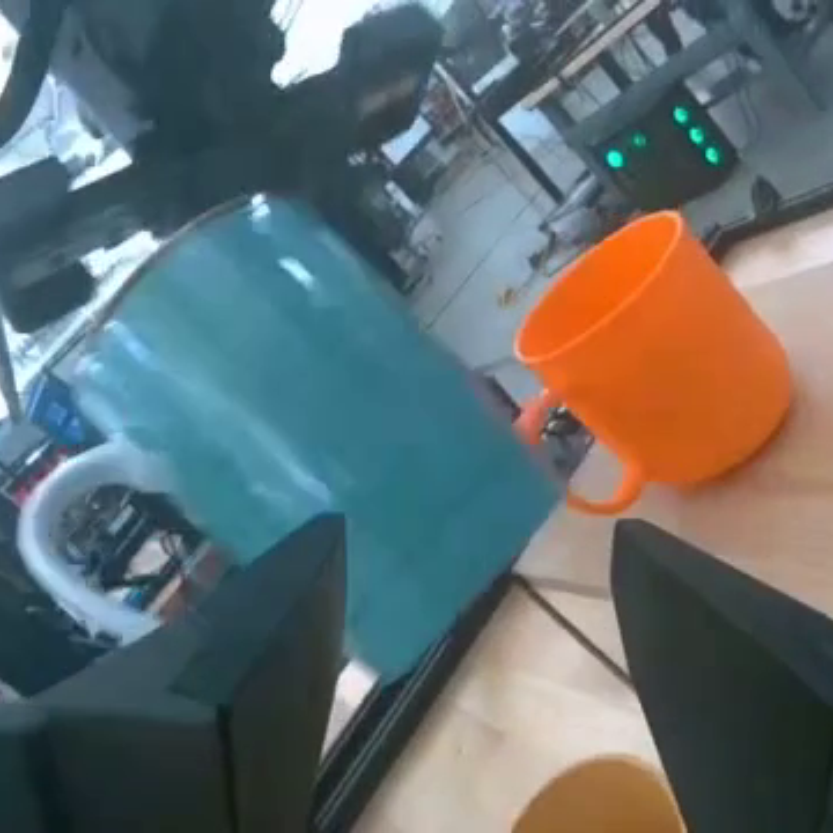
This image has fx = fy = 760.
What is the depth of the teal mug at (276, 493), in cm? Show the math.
True size ≈ 11.6 cm
Opposite edges: (99, 322), (431, 642)
Size in the image = √((431 − 99)² + (642 − 322)²) = 461 px
Distance from the camera = focal length × true size / size in the image = 760 × 11.6 / 461 = 19.1 cm
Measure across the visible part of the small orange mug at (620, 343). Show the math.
True size ≈ 11.4 cm
Opposite edges: (569, 270), (711, 475)
Size in the image = √((711 − 569)² + (475 − 270)²) = 249 px
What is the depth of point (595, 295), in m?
0.351
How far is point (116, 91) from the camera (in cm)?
23.7
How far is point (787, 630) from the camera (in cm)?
7.1
